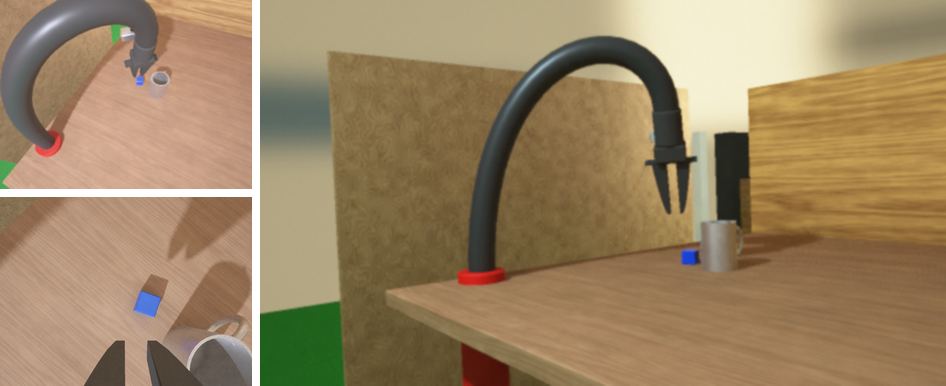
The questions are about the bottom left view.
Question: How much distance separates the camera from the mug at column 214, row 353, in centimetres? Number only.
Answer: 23.4

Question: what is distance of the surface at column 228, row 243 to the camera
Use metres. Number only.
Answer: 0.280

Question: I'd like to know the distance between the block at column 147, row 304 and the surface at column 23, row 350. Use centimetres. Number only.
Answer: 18.8

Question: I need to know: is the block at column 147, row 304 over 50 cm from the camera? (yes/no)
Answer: no

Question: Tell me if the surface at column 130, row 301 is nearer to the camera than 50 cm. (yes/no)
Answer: yes

